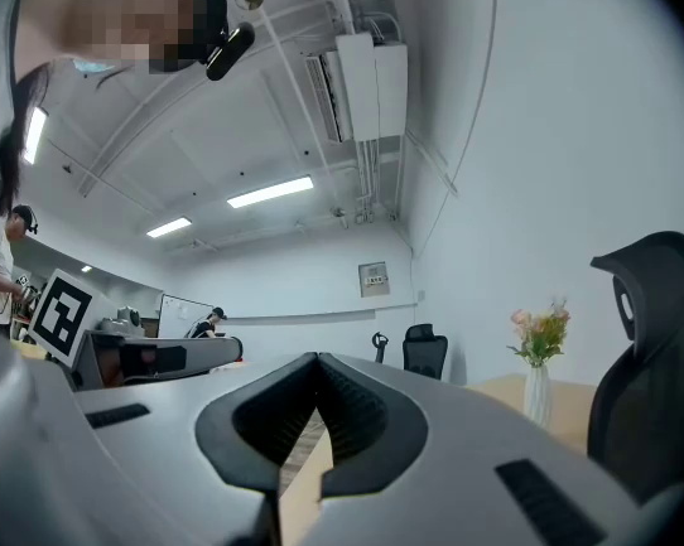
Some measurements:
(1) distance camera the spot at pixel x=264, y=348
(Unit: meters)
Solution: Around 3.142 meters.
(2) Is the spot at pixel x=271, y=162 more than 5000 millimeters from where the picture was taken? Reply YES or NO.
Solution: NO.
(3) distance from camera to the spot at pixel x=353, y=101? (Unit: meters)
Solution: Around 1.267 meters.
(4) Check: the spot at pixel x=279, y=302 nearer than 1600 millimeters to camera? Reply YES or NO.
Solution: NO.
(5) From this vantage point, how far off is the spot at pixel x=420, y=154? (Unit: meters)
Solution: Around 1.794 meters.
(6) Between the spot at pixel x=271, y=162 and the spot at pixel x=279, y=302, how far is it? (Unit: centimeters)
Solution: Around 231.5 centimeters.
